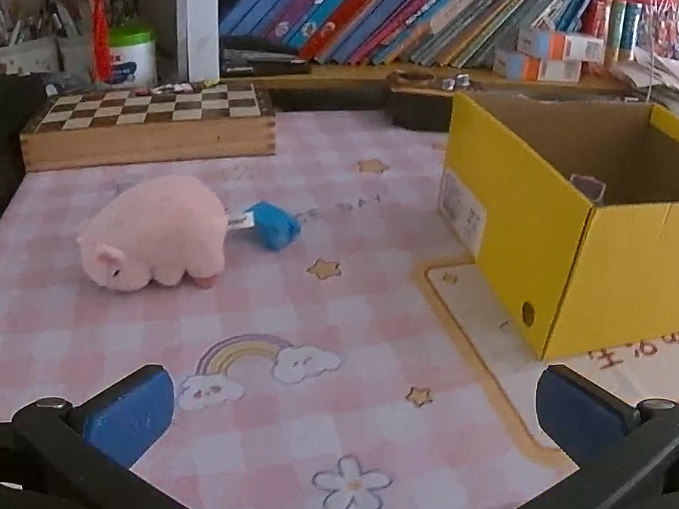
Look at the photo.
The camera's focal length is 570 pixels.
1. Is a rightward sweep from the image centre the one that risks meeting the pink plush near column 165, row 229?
no
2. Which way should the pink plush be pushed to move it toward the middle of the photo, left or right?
right
